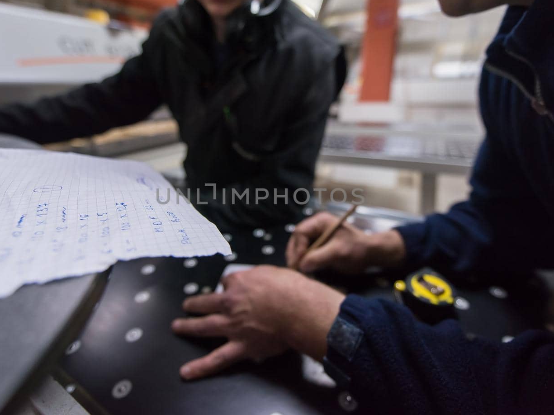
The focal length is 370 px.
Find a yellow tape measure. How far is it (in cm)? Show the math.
Position in the image: (427, 296)
Edges: (400, 280), (456, 315)
Apparent size = sqrt((456 - 400)**2 + (315 - 280)**2) = 66 px
Physical size ~ 8.5 cm
Depth = focal length * physical size / apparent size = 370 * 8.5 / 66 = 47.7 cm
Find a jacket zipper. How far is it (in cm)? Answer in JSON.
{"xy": [533, 98], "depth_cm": 43.5}
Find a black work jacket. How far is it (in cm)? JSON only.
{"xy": [212, 109], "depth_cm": 73.5}
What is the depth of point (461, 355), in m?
0.368
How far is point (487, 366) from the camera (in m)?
0.361
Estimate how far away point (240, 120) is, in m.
0.743
